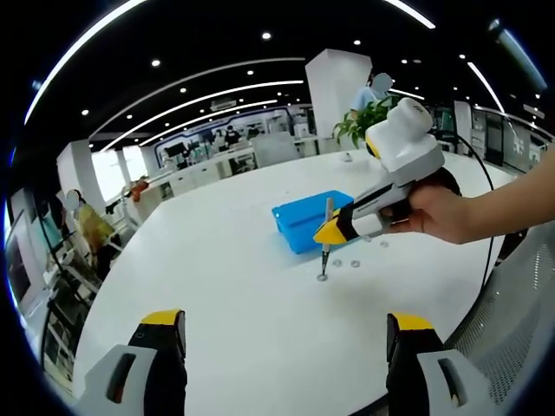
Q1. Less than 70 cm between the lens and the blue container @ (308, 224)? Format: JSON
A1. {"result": true}

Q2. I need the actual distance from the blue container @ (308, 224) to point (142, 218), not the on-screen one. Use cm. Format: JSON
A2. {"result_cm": 298.0}

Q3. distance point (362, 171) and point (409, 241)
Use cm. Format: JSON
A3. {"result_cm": 50.0}

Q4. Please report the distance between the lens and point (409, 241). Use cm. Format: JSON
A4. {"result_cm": 29.4}

